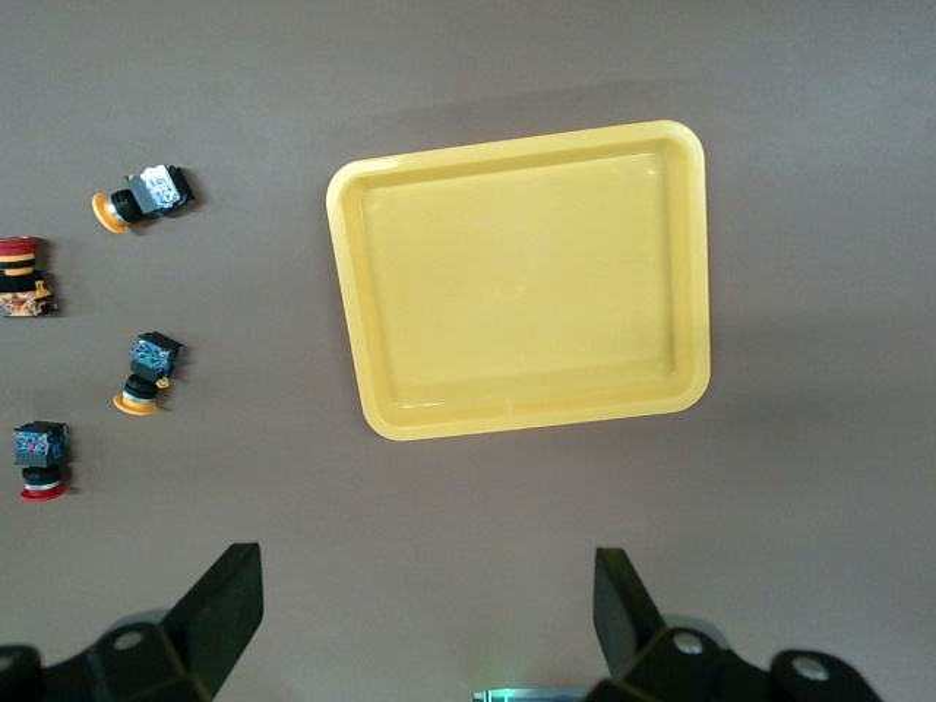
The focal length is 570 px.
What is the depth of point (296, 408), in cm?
58.2
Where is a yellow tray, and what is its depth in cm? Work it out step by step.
Location: (528, 278)
Opposite edges: (344, 304), (708, 261)
Size in pixels = √((708 − 344)² + (304 − 261)²) = 367 px
Physical size ≈ 33.3 cm
Depth = focal length × physical size ÷ size in pixels = 570 × 33.3 ÷ 367 = 51.7 cm
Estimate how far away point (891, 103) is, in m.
0.491
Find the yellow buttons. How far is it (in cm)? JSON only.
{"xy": [142, 196], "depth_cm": 50.8}
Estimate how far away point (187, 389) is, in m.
0.582
